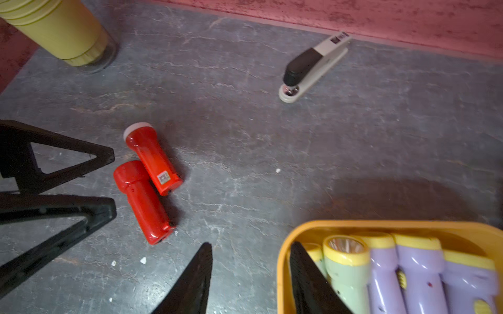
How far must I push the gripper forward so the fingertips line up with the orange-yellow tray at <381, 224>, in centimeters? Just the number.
7.5
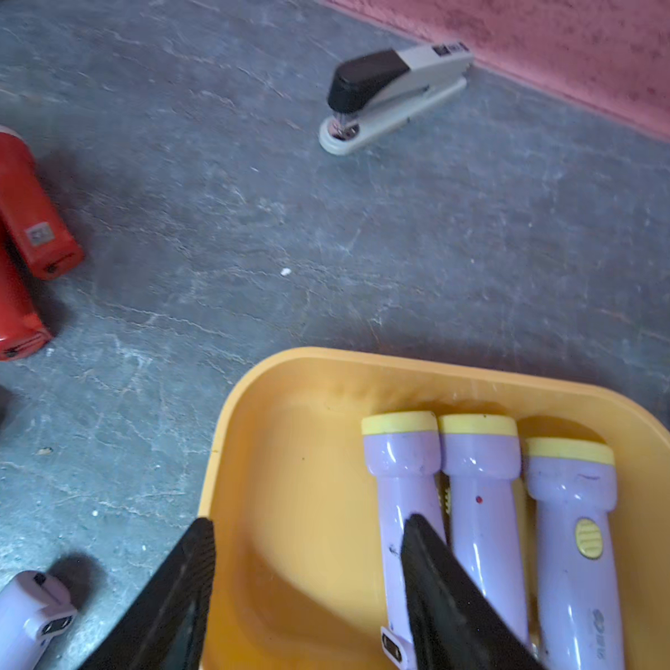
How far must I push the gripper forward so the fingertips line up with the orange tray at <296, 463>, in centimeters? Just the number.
12.2
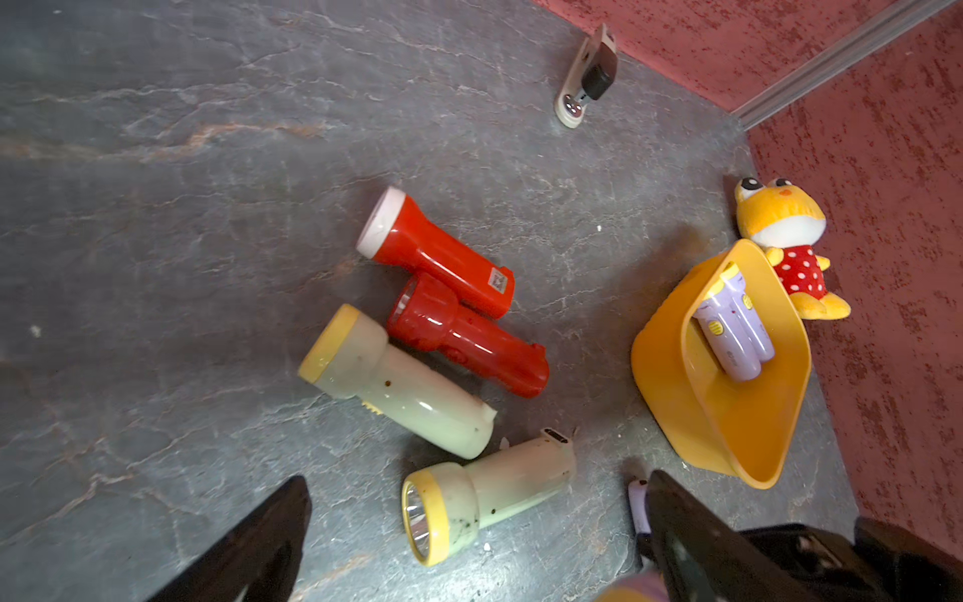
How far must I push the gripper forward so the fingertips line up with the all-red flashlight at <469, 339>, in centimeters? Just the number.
12.8
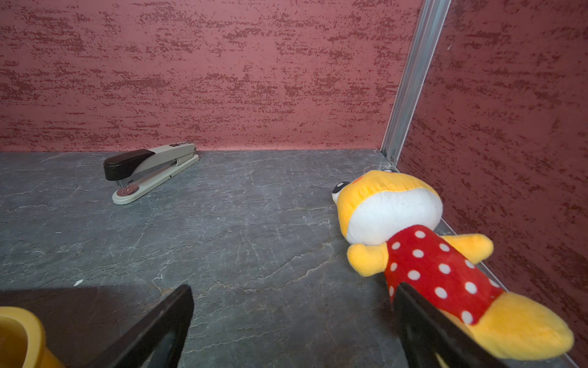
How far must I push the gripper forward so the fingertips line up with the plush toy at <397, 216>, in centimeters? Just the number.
10.9
